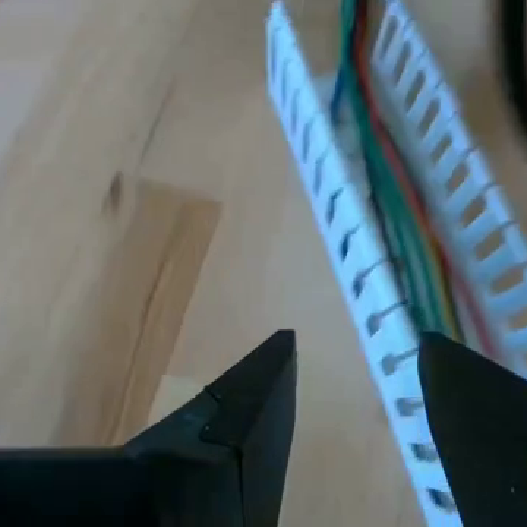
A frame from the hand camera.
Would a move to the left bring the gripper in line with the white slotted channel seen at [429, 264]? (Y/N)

N

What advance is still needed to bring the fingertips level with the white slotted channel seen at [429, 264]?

9.3 cm

